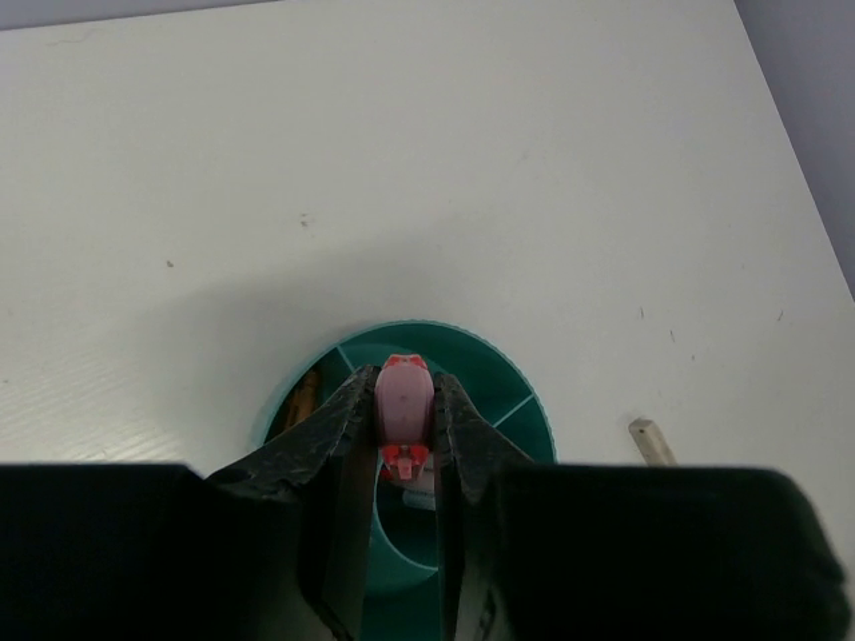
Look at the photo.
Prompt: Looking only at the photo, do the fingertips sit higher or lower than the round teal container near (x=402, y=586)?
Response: higher

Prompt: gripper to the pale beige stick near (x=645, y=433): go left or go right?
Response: right

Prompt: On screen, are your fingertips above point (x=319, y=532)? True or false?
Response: true

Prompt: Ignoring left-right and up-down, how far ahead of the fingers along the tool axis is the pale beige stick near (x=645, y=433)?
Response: about 10.7 centimetres

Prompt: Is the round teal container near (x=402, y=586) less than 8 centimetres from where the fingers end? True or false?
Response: false

